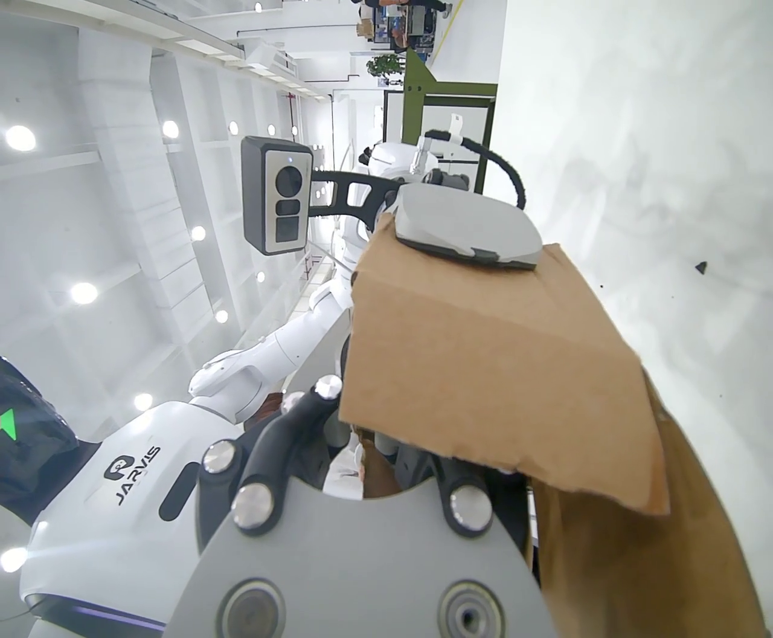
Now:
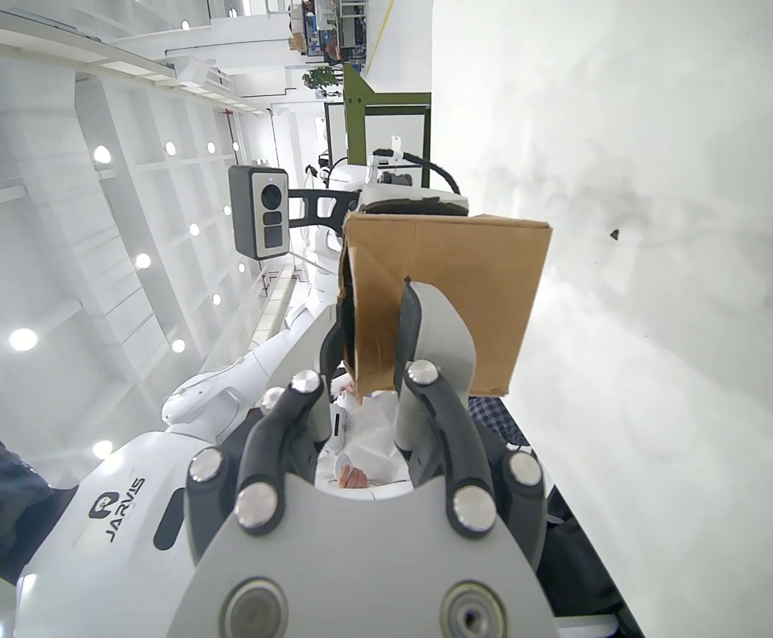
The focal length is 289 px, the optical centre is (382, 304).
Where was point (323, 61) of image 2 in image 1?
[389, 48]
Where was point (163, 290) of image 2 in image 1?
[214, 262]
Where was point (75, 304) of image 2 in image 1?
[134, 267]
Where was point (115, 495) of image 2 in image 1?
[130, 460]
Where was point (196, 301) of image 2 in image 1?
[242, 276]
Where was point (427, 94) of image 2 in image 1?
[493, 86]
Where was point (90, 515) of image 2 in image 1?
[105, 475]
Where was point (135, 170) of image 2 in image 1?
[200, 146]
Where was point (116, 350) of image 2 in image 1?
[166, 312]
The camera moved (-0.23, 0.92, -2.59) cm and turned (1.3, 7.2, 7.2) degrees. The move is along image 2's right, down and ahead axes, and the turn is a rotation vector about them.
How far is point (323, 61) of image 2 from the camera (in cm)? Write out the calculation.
Match in image 1: (389, 48)
Lens distortion: too large to triangulate
Depth by eye ≈ 336.2 cm
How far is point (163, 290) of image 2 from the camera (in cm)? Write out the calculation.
Match in image 1: (214, 262)
Lens distortion: too large to triangulate
Depth by eye ≈ 406.7 cm
